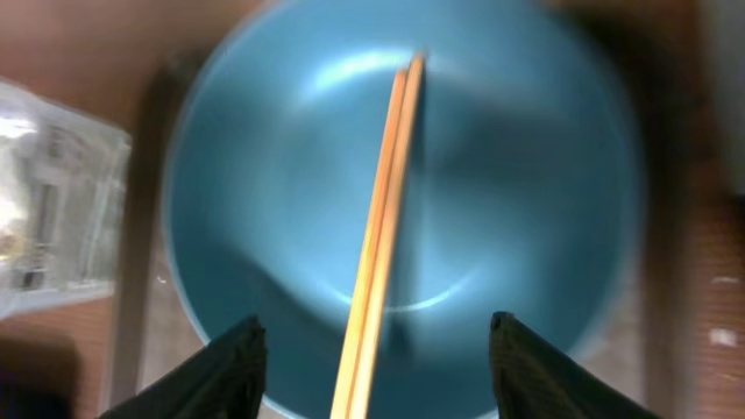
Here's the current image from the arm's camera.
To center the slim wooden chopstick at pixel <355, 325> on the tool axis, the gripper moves 6 millimetres to the left and 37 millimetres down.
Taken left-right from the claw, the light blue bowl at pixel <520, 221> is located 73 millimetres to the right.
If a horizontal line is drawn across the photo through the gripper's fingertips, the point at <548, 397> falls below it.
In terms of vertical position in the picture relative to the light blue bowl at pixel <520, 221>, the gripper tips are further down.
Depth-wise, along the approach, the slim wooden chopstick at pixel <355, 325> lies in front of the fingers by 49 millimetres.
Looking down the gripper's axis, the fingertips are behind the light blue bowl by 92 millimetres.
